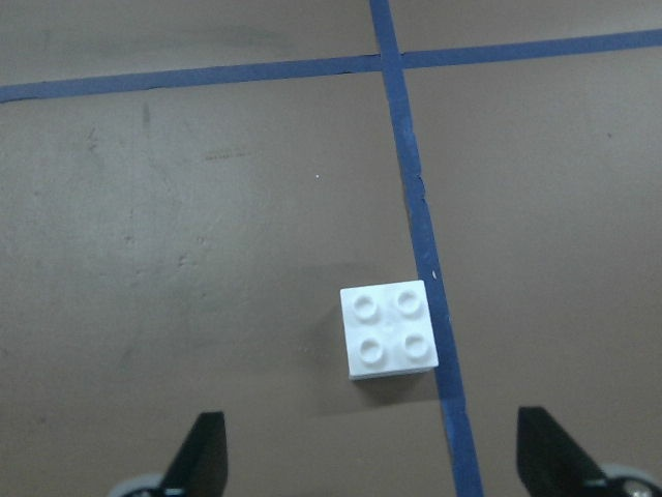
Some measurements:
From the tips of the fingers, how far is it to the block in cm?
2.9 centimeters

